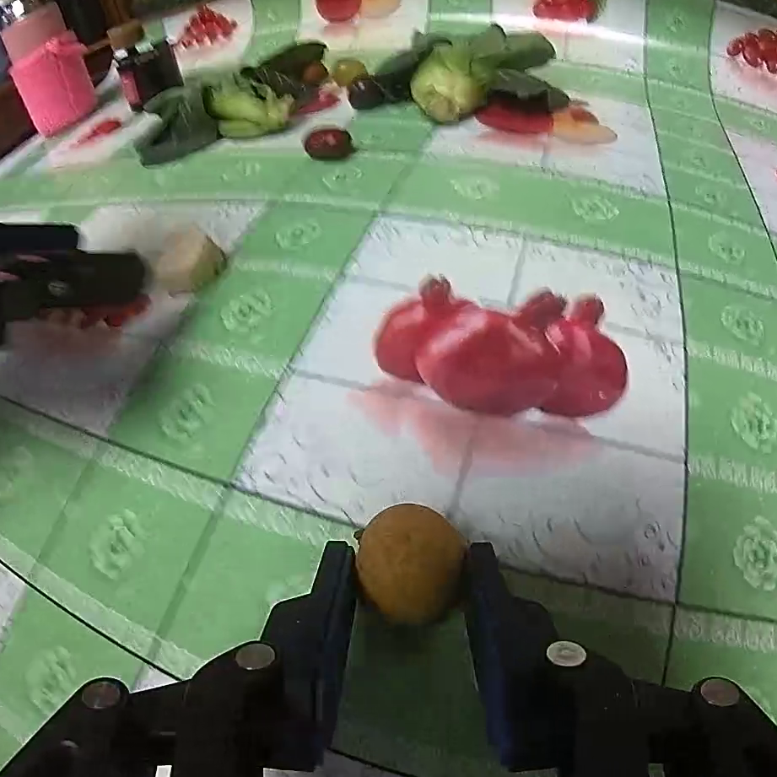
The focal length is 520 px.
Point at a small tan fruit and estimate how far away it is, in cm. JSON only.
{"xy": [407, 560], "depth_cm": 11.0}
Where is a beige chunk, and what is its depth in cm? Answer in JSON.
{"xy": [191, 260], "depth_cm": 19.6}
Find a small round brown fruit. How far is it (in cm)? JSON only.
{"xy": [328, 142], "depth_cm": 24.8}
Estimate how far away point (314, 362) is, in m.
0.18
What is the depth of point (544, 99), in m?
0.27
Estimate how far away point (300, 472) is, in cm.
15.7
